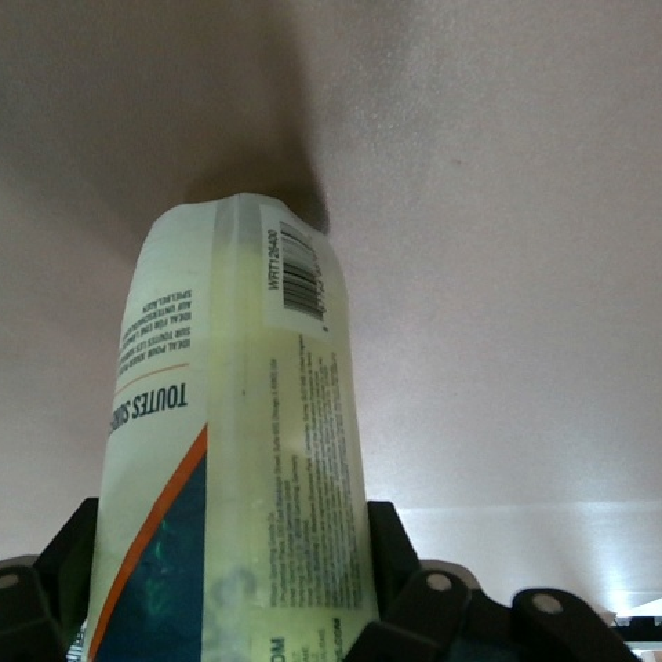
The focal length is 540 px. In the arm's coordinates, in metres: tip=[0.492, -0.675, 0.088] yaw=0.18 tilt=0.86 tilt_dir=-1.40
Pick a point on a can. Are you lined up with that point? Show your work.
Can: at (233, 455)
Where the gripper would land, going straight down: (245, 296)
Error right in the image: about 0.004 m
Error up in the image: about 0.064 m (measured parallel to the ground, though from here the point appears below the landing spot)
Image right, in the arm's axes = (cos(yaw), sin(yaw)) = (cos(0.18), sin(0.18)) = (0.984, 0.179)
Image up, in the arm's axes = (-sin(yaw), cos(yaw)) = (-0.179, 0.984)
Move = error right * image right + error up * image up = 0.004 * (0.984, 0.179) + 0.064 * (-0.179, 0.984) = (-0.008, 0.064) m
Target = tip + move = (0.492, -0.675) + (-0.008, 0.064) = (0.484, -0.611) m
Distance to move = sqrt((-0.008)^2 + 0.064^2) = 0.064 m
Lined up (within 0.02 m)? 0.064 >= 0.02, so no
